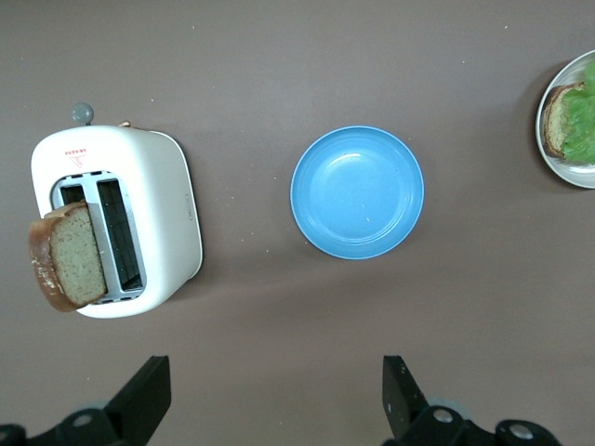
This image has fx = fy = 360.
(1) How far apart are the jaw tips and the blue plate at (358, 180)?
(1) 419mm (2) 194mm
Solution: 1
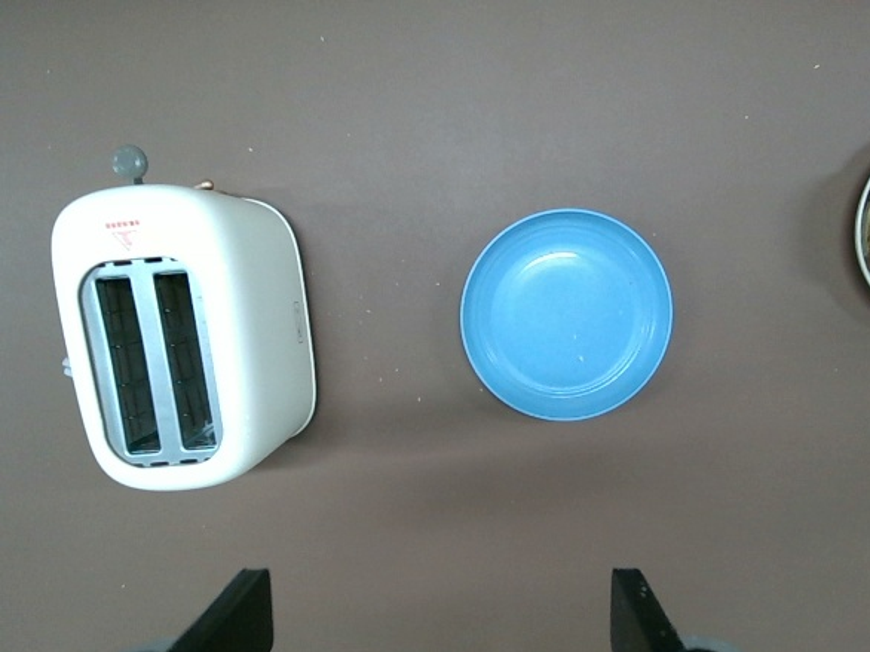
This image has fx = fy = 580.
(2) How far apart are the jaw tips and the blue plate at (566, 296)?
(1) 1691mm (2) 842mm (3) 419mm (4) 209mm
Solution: 3
